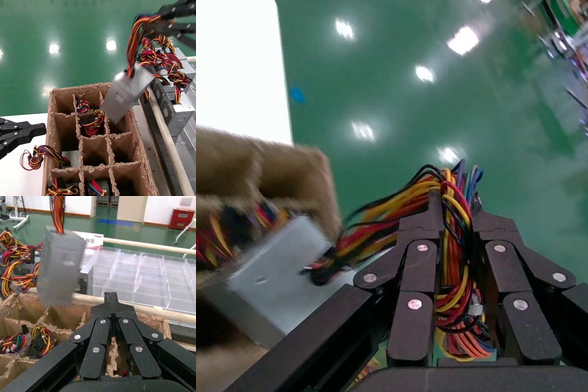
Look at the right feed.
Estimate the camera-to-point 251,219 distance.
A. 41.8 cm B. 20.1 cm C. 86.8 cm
A
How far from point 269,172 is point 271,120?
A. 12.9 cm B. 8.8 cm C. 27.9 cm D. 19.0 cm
C
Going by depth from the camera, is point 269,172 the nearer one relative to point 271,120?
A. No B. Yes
B
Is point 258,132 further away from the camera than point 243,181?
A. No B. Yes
B
